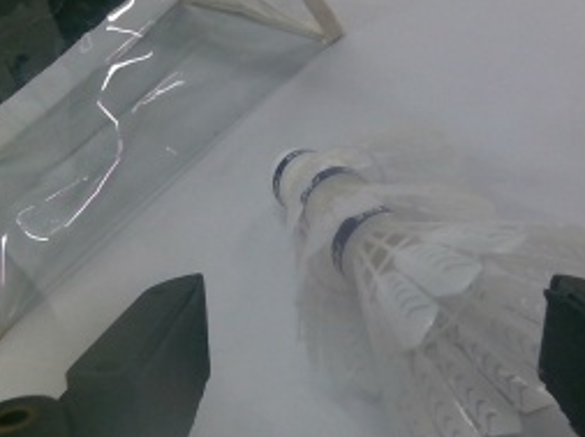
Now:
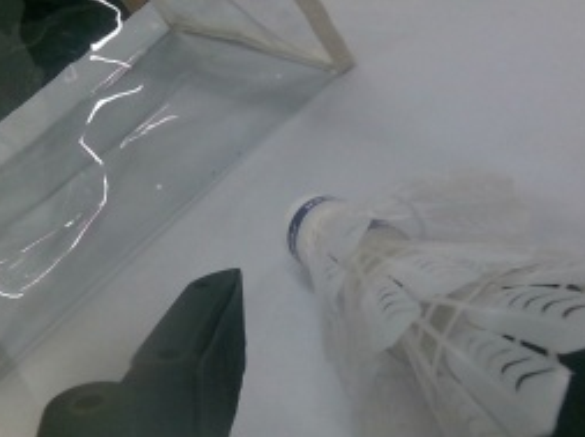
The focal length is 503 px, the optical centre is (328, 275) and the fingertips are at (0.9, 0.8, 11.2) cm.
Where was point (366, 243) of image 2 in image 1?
[331, 189]
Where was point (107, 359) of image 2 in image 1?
[123, 293]
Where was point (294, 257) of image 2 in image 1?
[278, 201]
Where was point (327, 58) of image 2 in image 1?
[318, 29]
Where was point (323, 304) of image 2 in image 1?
[297, 240]
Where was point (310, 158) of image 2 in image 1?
[300, 118]
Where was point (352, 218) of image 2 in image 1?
[321, 167]
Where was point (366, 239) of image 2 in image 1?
[331, 185]
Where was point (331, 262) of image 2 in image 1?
[303, 205]
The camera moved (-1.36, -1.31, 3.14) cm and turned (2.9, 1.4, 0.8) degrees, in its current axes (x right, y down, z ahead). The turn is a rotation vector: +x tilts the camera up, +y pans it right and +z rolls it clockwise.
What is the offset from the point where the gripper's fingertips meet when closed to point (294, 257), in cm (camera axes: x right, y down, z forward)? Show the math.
Match in image 1: (278, 201)
Lens distortion: small
Corrected for the turn = (278, 201) rotated by (-2.9, -1.4, -0.8) degrees = (265, 227)
Disparity in y = 227 - 257 = -30 px
Pixels from centre = 227 - 275 = -48 px
Depth = (focal length * move down - pixels from centre * move ahead) / disparity = (503 * (-1.31) - (-48) * 3.14) / (-30) = (-658.93 - (-150.72)) / (-30) = -508.21 / (-30) = 16.9 cm
Right of the camera = (x - centre x) * depth / focal length = (294 - 328) * 16.9 / 503 = -1.1 cm
Down from the camera = (y - centre y) * depth / focal length = (257 - 275) * 16.9 / 503 = -0.6 cm
From the fingertips = (right, down, depth) - fingertips = (-1.1, -0.6, 16.9) - (0.9, 0.8, 11.2) = (-2.0, -1.4, 5.7) cm
Between the fingers? no
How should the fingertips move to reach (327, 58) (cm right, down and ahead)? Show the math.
Match in image 1: (318, 29)
Lens distortion: small
Corrected for the turn = (318, 29) rotated by (-2.9, -1.4, -0.8) degrees = (303, 60)
Disparity in x = 303 - 327 = -24 px
Pixels from centre = 303 - 328 = -25 px
Depth = (focal length * move right - pixels from centre * move ahead) / disparity = (503 * (-1.36) - (-25) * 3.14) / (-24) = (-684.08 - (-78.5)) / (-24) = -605.58 / (-24) = 25.2 cm
Right of the camera = (x - centre x) * depth / focal length = (327 - 328) * 25.2 / 503 = -0.1 cm
Down from the camera = (y - centre y) * depth / focal length = (58 - 275) * 25.2 / 503 = -10.9 cm
From the fingertips = (right, down, depth) - fingertips = (-0.1, -10.9, 25.2) - (0.9, 0.8, 11.2) = (-1.0, -11.7, 14.0) cm
Between the fingers? no
